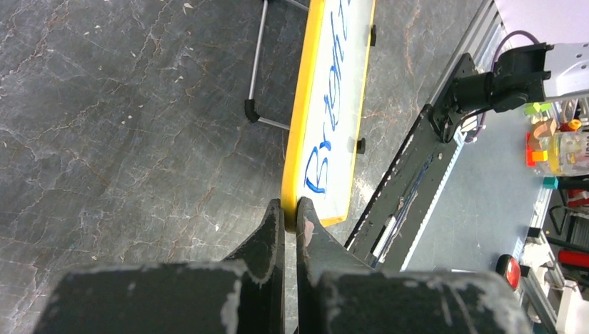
The camera is separated from the point at column 417, row 239 by 51 cm.
Between the point at column 388, row 184 and the point at column 106, row 172, the nearer to the camera turns out to be the point at column 106, row 172.
Out of the point at column 148, row 194 and the point at column 301, row 116, closest to the camera is the point at column 301, row 116.
For the point at column 475, row 239 versus the point at column 296, row 147, the deeper object is the point at column 475, row 239.
Measured in 3D, the distance from the point at column 301, row 116 to the point at column 106, row 172 is 21 cm.
